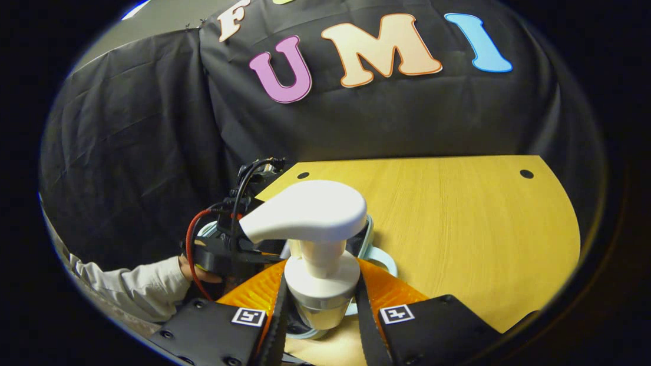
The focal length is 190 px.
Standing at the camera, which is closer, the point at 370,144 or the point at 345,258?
the point at 345,258

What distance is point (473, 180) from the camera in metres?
0.453

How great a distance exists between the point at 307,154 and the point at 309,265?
813 millimetres

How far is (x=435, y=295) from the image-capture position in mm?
233

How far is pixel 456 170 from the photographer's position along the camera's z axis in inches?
20.69

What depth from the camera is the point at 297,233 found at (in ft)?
0.245

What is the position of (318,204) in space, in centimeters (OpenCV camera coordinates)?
(-0.3, 1.0, 8.0)

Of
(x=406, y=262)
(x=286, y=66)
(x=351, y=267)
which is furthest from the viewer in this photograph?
(x=286, y=66)

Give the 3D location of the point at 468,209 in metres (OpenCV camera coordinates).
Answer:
(0.366, 0.080, 0.375)

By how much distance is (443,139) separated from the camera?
0.586 m

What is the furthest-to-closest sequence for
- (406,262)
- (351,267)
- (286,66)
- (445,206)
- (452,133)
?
(286,66) > (452,133) > (445,206) > (406,262) > (351,267)

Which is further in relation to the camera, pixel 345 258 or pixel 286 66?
pixel 286 66

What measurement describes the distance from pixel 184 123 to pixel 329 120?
2.393 ft

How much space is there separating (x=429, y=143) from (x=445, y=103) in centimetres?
18.5

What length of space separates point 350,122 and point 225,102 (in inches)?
27.98

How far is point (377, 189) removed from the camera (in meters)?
0.588

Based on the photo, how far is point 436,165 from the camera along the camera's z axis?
23.49 inches

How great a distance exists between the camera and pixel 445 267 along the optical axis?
0.905 ft

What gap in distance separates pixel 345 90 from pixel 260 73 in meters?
0.410

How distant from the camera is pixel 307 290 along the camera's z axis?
0.094 meters

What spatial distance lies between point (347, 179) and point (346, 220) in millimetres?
624

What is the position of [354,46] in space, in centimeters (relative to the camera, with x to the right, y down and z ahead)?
(10.9, -55.3, 49.4)

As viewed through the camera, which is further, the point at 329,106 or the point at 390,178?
the point at 329,106
